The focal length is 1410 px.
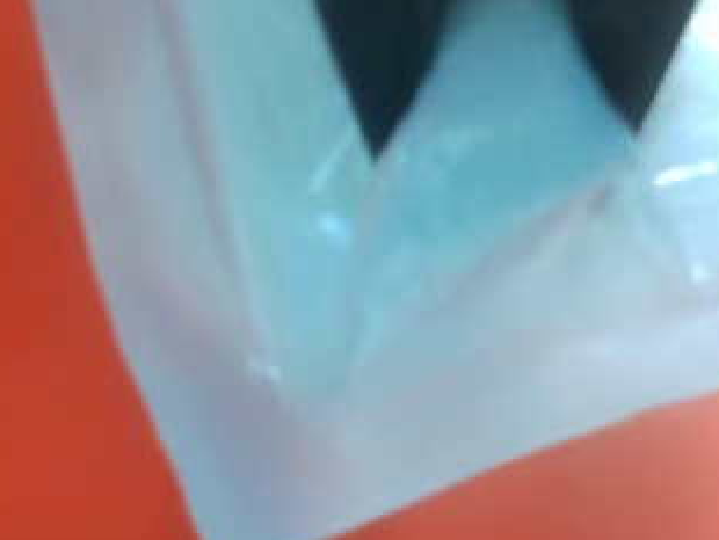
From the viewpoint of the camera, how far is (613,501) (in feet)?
0.719

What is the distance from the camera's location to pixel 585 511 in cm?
21.9

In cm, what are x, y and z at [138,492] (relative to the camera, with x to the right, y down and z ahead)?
(-3.4, 3.4, 22.1)

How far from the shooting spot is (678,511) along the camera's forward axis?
8.60 inches

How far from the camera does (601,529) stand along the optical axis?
218mm

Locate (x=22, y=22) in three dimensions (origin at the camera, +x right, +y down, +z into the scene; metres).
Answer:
(-0.058, -0.043, 0.250)

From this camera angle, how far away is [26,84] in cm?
24.5

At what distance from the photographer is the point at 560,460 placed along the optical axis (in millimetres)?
222

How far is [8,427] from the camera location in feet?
0.736

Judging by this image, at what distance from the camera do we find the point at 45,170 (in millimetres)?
240

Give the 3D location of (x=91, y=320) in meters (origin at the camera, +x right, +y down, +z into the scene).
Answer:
(-0.043, 0.008, 0.230)

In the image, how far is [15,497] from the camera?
0.724 feet
